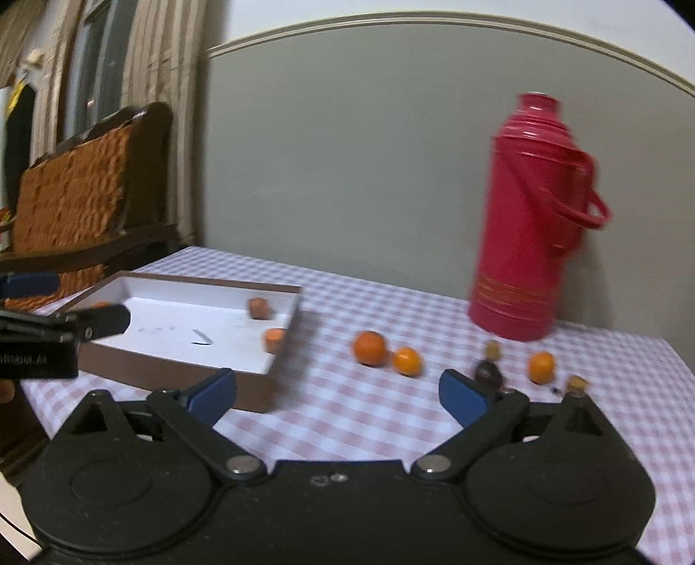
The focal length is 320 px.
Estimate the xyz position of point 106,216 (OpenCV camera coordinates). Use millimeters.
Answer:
(-595, -198, 641)

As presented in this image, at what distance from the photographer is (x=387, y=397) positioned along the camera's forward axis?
314 mm

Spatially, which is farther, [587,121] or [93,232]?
[93,232]

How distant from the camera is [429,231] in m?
0.591

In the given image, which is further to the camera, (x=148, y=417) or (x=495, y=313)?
(x=495, y=313)

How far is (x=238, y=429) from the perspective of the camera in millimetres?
258

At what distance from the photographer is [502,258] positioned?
42.1 centimetres

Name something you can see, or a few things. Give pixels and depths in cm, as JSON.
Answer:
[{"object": "wicker-backed dark wooden chair", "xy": [87, 186], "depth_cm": 69.2}, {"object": "box", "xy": [183, 370], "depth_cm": 26.5}, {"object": "round orange citrus fruit", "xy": [369, 347], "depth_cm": 35.5}, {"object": "table", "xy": [356, 417], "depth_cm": 28.5}, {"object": "tall red plastic thermos flask", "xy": [528, 225], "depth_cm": 37.9}]

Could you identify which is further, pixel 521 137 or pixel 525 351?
pixel 525 351

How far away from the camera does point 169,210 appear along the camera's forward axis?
768mm

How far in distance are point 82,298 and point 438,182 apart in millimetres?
628

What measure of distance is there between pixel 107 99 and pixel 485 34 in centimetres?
160.7

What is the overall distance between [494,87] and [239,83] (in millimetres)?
581

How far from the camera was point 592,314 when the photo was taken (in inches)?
19.49

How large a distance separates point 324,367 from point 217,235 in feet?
1.964

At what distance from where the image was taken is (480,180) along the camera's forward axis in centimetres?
52.1

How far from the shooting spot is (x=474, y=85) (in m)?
0.462

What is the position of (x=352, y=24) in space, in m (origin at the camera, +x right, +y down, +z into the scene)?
(0.021, -0.561, 0.497)
